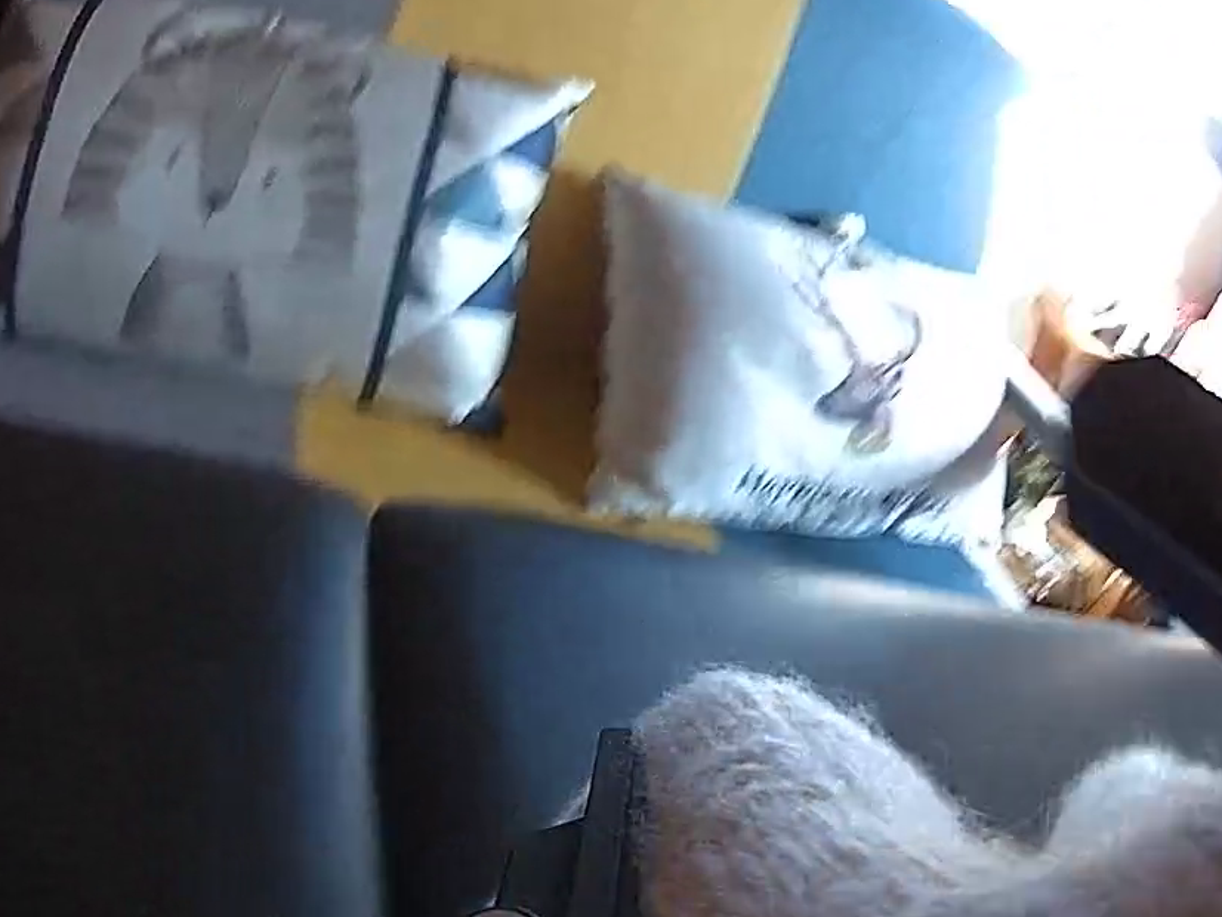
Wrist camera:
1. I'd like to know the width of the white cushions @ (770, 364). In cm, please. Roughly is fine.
29 centimeters
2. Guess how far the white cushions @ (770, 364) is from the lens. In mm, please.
Approximately 795 millimeters.
